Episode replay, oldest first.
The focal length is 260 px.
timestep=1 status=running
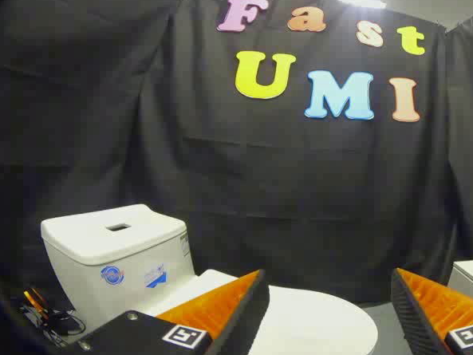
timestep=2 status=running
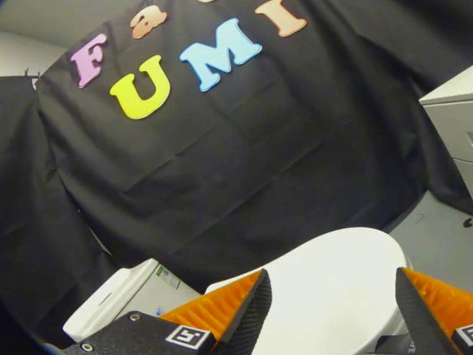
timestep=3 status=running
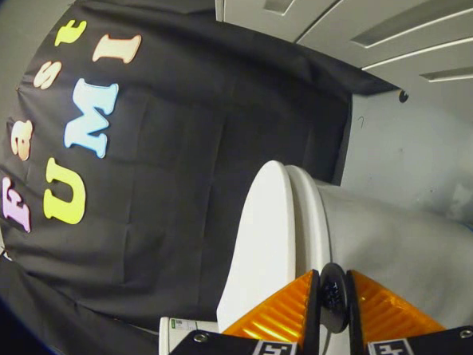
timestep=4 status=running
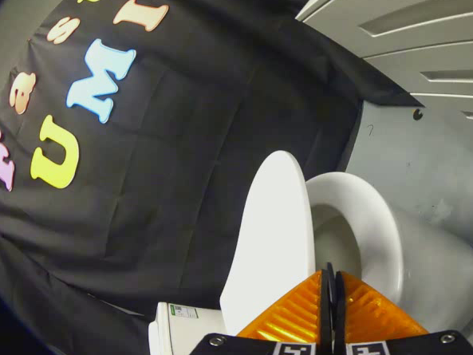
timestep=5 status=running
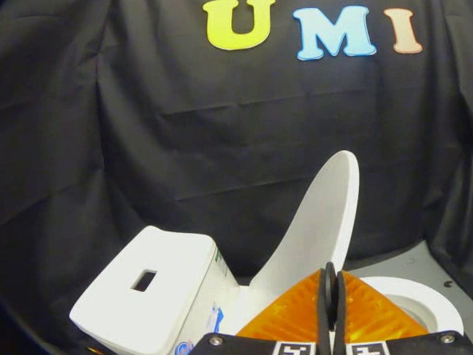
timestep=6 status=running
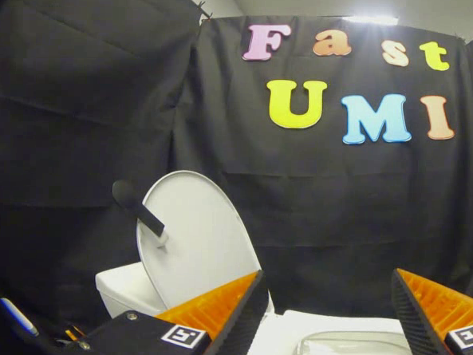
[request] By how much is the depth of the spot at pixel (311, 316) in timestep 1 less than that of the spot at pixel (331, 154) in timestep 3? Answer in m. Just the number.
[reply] 0.59
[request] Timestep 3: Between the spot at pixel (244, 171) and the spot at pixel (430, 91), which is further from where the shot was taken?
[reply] spot at pixel (244, 171)
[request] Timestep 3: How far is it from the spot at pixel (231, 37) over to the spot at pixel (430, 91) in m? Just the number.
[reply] 1.00
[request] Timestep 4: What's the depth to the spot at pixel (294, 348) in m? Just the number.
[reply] 0.07
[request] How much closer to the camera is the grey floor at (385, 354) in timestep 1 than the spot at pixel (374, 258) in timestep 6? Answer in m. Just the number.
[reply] 0.44
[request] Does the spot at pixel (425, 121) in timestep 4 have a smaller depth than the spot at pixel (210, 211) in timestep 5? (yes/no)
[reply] yes
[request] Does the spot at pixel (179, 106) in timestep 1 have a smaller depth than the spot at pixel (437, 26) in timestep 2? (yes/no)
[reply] no
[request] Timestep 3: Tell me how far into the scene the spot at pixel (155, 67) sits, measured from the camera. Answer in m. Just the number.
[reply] 1.11
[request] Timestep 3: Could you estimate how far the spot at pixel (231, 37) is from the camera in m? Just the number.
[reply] 1.04
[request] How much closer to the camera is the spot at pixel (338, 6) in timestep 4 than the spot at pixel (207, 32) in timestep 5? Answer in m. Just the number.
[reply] 0.82
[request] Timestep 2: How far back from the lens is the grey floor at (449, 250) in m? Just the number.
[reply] 0.56
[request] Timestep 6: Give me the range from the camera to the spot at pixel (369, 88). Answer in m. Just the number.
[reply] 1.26
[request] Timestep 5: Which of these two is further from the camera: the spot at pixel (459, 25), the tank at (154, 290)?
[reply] spot at pixel (459, 25)
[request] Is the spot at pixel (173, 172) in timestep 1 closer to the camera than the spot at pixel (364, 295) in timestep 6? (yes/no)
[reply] no
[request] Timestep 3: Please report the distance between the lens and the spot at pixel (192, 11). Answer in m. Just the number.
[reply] 0.94
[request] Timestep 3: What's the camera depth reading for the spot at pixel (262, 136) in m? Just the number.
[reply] 1.06
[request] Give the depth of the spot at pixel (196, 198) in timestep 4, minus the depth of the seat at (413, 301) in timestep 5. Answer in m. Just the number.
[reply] 0.72
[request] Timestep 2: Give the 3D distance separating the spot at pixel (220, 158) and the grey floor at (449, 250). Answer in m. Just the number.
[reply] 0.98
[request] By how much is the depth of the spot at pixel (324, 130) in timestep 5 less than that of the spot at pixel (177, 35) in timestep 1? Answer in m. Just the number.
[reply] 0.29
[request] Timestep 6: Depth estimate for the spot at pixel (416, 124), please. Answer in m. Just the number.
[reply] 1.13
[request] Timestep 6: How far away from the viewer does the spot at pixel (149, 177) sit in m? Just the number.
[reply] 1.22
